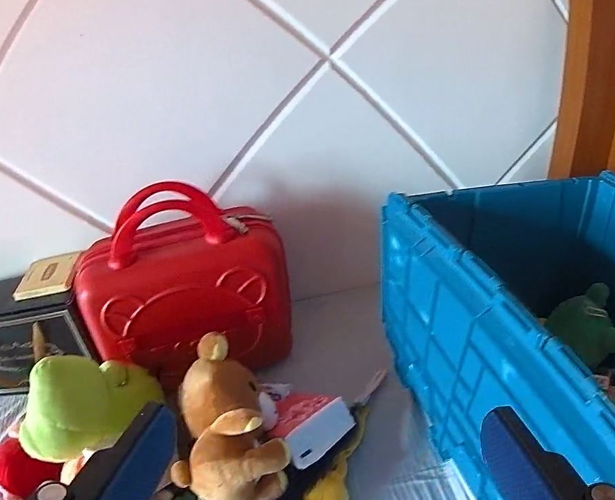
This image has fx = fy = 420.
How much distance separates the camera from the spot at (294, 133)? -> Measured from the camera, the spot at (294, 133) is 634 mm away.
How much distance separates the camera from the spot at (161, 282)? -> Measured from the camera, the spot at (161, 282) is 500 mm away.
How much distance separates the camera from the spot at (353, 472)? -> Measured from the camera, the spot at (353, 472) is 475 mm away.
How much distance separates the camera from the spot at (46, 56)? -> Measured from the camera, the spot at (46, 56) is 470 mm away.
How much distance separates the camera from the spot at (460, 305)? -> Measured from the camera, the spot at (460, 305) is 324 mm away.
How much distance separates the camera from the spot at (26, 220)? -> Measured from the camera, the spot at (26, 220) is 579 mm away.
